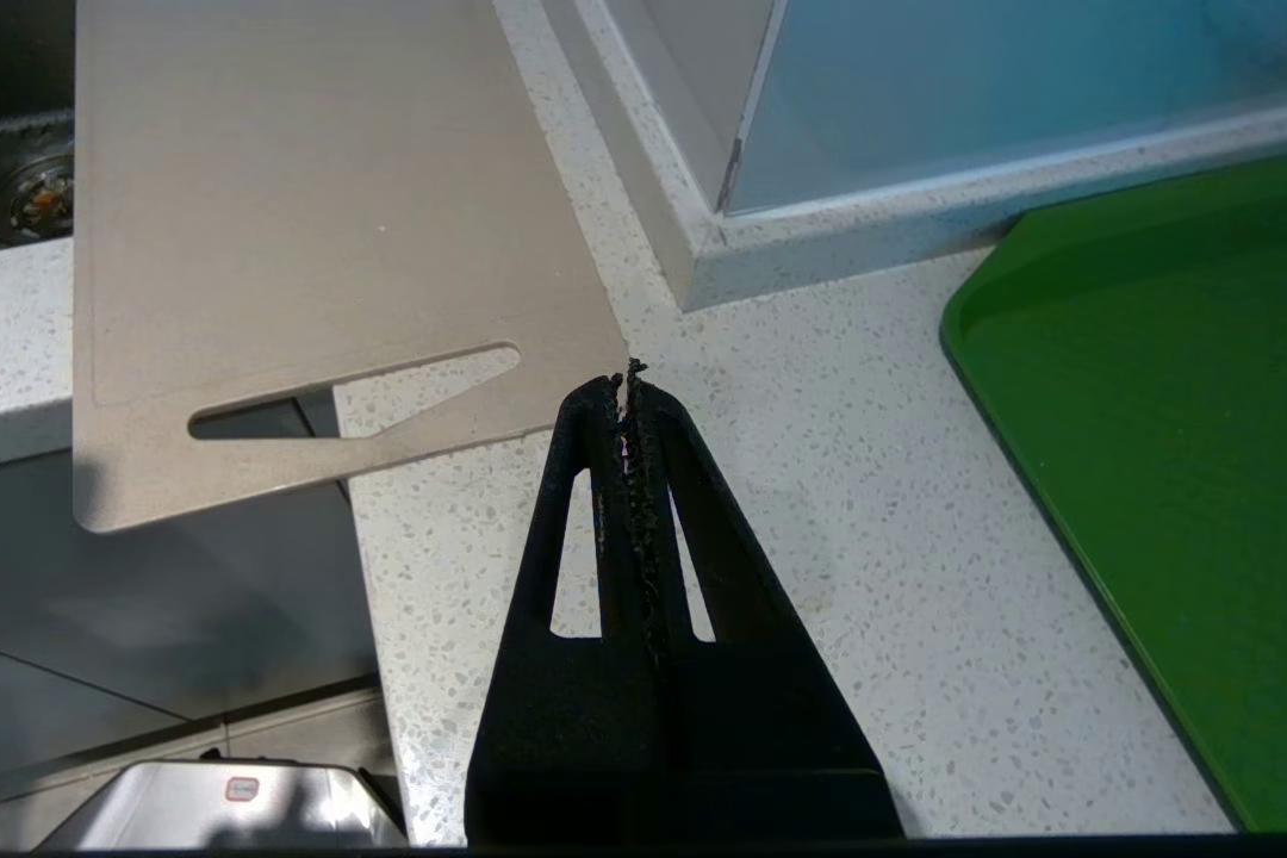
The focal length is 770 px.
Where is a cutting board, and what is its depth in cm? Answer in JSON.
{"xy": [330, 234], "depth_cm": 39.5}
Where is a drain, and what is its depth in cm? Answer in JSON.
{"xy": [33, 200], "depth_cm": 72.0}
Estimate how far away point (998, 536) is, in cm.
32.5
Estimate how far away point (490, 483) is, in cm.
33.5
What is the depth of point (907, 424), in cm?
35.1
